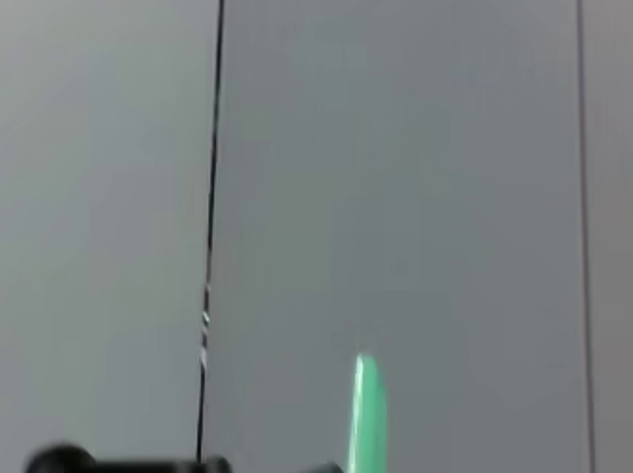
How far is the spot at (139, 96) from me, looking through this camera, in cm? 96.8 cm
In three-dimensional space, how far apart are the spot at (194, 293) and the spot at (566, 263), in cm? 39.4 cm
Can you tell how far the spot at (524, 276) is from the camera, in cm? 67.4 cm
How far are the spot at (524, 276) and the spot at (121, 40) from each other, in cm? 45.2 cm
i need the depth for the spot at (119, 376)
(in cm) 90.2 cm
